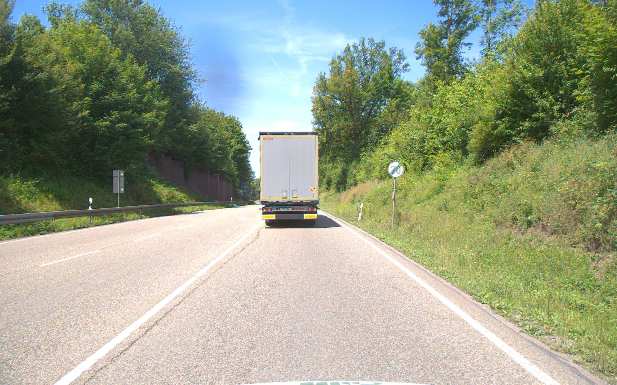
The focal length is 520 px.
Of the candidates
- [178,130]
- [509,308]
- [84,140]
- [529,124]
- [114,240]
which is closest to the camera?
[509,308]

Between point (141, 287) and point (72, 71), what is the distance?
25.6m

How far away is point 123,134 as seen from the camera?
127 feet

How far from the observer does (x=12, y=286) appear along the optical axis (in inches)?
348

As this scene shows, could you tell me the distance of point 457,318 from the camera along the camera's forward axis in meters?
6.42

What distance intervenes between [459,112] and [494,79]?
1820 mm

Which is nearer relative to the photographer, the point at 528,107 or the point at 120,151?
the point at 528,107

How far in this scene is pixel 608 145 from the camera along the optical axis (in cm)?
1035

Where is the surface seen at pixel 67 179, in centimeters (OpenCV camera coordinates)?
(-1480, -57, 3127)

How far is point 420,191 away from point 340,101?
4624 cm

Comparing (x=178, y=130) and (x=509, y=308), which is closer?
(x=509, y=308)

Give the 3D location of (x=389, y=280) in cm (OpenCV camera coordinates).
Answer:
(134, 154, 912)

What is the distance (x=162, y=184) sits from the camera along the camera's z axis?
52.8 m

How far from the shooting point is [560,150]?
12292mm

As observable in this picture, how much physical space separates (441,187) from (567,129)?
759 centimetres

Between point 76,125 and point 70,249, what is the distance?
16420 mm

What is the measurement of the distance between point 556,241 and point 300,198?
12867mm

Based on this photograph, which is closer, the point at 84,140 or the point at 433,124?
the point at 433,124

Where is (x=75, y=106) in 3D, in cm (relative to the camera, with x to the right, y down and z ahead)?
(-1366, -456, 2982)

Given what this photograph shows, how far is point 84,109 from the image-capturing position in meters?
32.2

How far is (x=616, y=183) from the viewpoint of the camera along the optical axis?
924 cm

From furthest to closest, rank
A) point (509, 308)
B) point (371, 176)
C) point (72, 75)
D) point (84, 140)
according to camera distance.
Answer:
point (371, 176)
point (84, 140)
point (72, 75)
point (509, 308)

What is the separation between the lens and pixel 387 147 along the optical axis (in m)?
47.4
